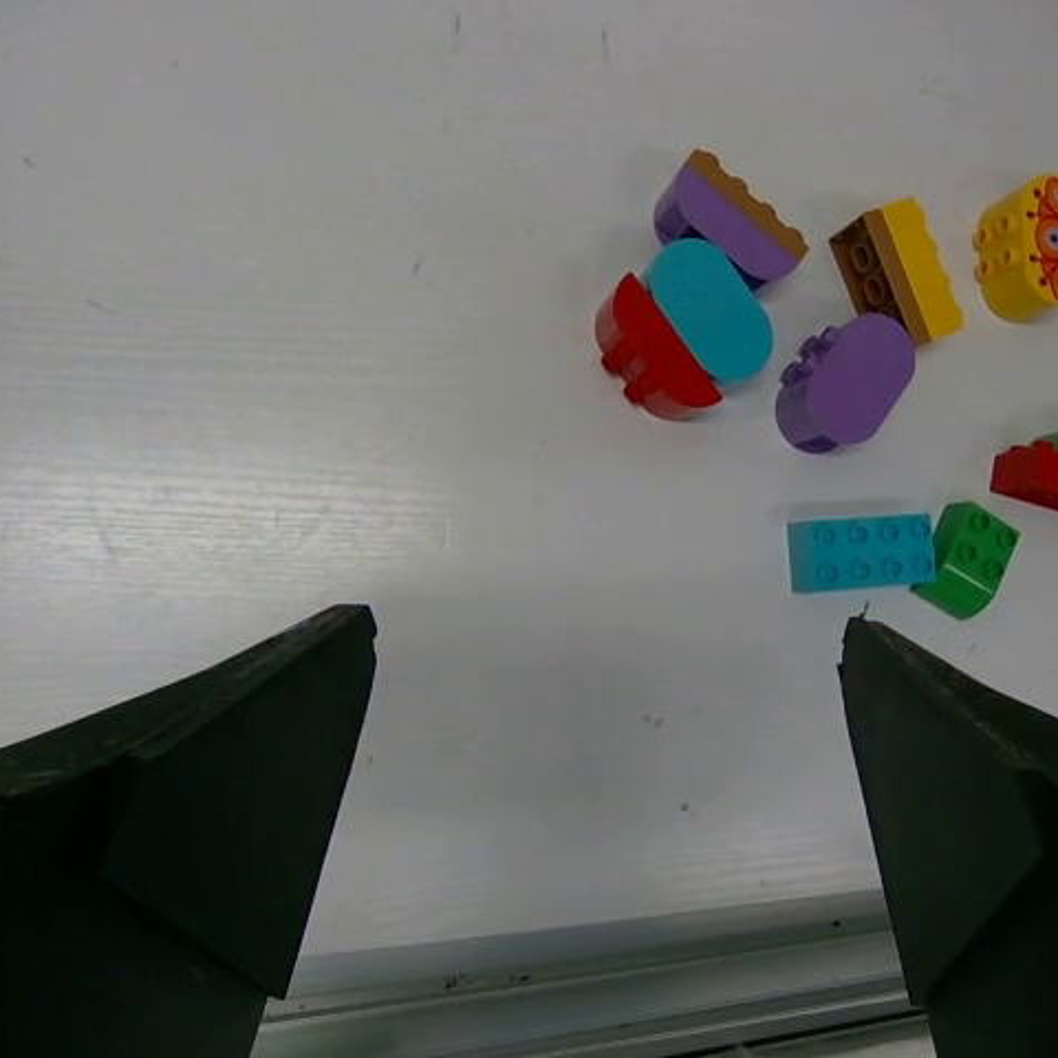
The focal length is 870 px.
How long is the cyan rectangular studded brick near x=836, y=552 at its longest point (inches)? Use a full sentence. Physically, the cyan rectangular studded brick near x=836, y=552 is about 2.7 inches in length.
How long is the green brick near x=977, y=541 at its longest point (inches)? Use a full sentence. Physically, the green brick near x=977, y=541 is about 1.9 inches in length.
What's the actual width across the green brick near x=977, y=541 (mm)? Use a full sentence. The true width of the green brick near x=977, y=541 is 35 millimeters.
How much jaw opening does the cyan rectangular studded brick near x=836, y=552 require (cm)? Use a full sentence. Edge to edge, the cyan rectangular studded brick near x=836, y=552 spans 3.0 centimeters.
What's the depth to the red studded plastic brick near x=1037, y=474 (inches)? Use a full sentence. The z-distance from the camera to the red studded plastic brick near x=1037, y=474 is 15.6 inches.
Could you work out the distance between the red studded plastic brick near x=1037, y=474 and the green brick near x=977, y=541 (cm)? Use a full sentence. In the real scene, the red studded plastic brick near x=1037, y=474 and the green brick near x=977, y=541 are separated by 4.1 centimeters, point to point.
